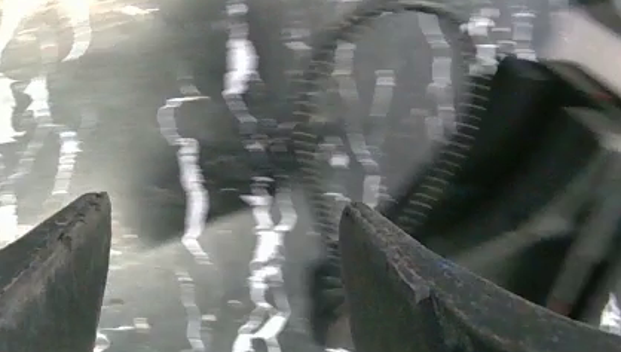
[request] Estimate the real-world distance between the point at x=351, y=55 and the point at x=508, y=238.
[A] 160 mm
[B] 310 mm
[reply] [A]
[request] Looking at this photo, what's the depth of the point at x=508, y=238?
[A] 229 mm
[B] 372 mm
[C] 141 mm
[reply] [A]
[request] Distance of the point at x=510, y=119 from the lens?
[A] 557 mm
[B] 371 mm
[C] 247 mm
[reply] [C]
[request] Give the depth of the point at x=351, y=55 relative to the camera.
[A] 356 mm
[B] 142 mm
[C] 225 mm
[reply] [A]
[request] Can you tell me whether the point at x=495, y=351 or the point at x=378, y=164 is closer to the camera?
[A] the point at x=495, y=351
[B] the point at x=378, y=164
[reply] [A]
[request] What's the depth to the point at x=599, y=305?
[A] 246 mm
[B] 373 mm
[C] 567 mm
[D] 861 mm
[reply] [A]
